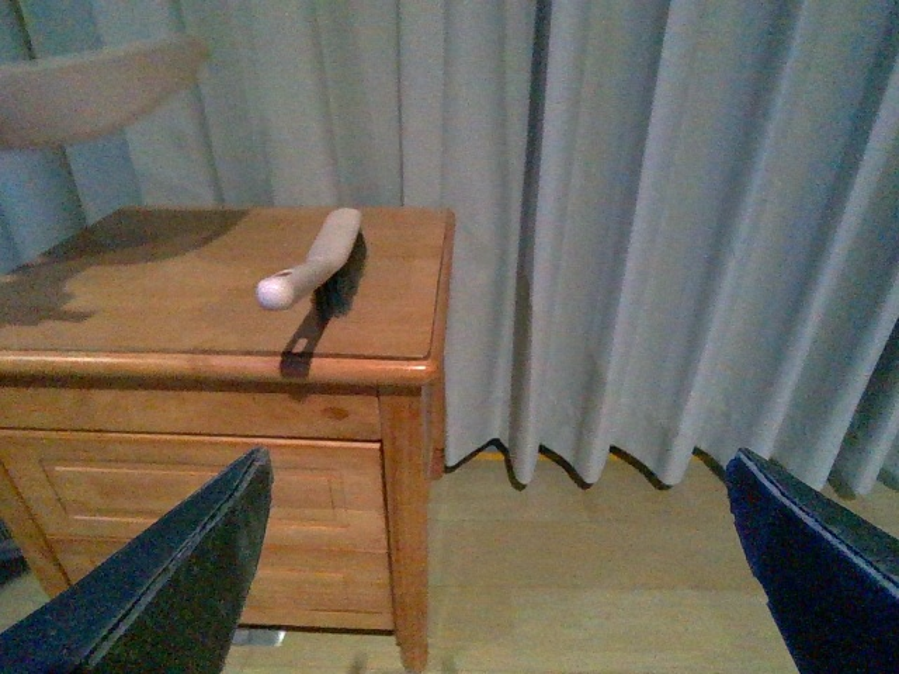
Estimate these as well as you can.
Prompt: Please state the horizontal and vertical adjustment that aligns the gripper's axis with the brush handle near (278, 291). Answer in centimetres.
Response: 11.6 cm left; 7.9 cm down

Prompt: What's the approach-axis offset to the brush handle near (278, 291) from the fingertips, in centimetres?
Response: 24.6 cm

